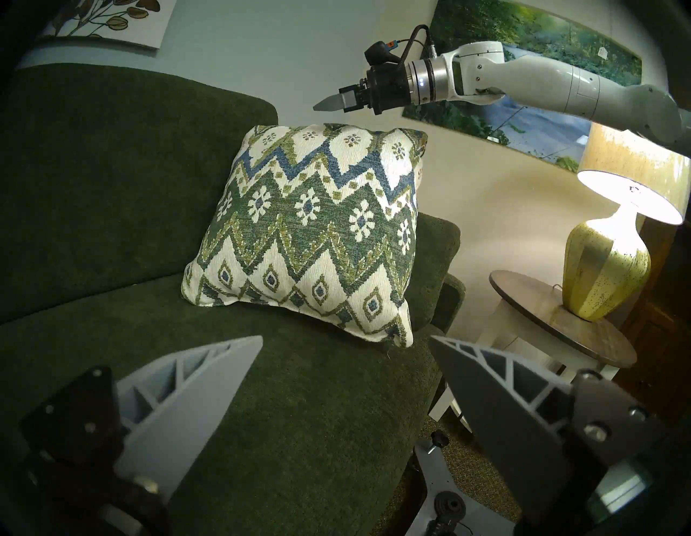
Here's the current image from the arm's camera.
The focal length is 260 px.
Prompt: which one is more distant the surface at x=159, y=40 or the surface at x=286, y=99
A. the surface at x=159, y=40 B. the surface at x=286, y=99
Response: B

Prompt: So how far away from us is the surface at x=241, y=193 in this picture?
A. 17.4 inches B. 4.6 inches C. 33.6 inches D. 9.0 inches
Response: A

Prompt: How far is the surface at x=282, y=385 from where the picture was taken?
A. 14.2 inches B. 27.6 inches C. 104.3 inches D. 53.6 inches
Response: A

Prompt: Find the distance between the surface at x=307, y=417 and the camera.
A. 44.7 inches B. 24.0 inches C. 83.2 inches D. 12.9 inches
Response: D

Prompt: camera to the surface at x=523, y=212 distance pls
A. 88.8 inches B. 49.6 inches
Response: B

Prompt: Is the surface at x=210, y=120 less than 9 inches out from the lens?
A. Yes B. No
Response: B

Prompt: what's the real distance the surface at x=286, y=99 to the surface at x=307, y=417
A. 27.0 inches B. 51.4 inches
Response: B

